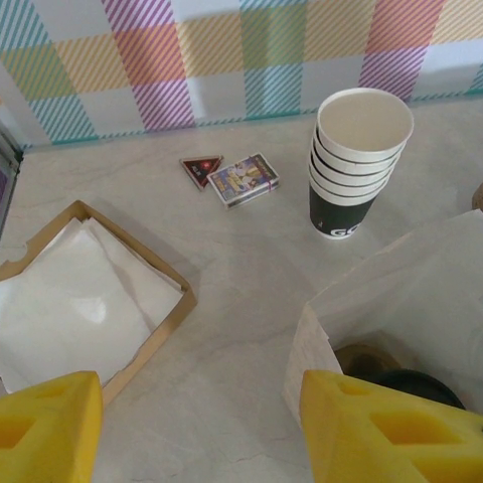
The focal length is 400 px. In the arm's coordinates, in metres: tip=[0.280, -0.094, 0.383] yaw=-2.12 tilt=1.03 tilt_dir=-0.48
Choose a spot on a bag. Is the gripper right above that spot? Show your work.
Bag: pixel (424, 292)
Spot straight below the gripper: (241, 470)
Offset right in the image ≈ 0.141 m
Offset up in the image ≈ 0.099 m
Image right, in the arm's axes = (cos(yaw), sin(yaw)) = (cos(-2.12), sin(-2.12)) = (-0.522, -0.853)
Image up, in the arm's axes = (-sin(yaw), cos(yaw)) = (0.853, -0.522)
Move = offset right * image right + offset up * image up = 0.141 * (-0.522, -0.853) + 0.099 * (0.853, -0.522) = (0.011, -0.172) m
Goal = tip + move = (0.280, -0.094) + (0.011, -0.172) = (0.291, -0.266) m
Length of the move = sqrt(0.011^2 + (-0.172)^2) = 0.172 m
Lined up (within 0.02 m)? 0.172 >= 0.02, so no
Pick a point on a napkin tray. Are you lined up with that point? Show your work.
Napkin tray: pixel (72, 302)
Spot straight below the gripper: (241, 470)
Offset right in the image ≈ -0.193 m
Offset up in the image ≈ 0.181 m
Image right, in the arm's axes = (cos(yaw), sin(yaw)) = (cos(-2.12), sin(-2.12)) = (-0.522, -0.853)
Image up, in the arm's axes = (-sin(yaw), cos(yaw)) = (0.853, -0.522)
Move = offset right * image right + offset up * image up = -0.193 * (-0.522, -0.853) + 0.181 * (0.853, -0.522) = (0.255, 0.070) m
Goal = tip + move = (0.280, -0.094) + (0.255, 0.070) = (0.535, -0.024) m
Length of the move = sqrt(0.255^2 + 0.070^2) = 0.264 m
Lined up (within 0.02 m)? 0.264 >= 0.02, so no
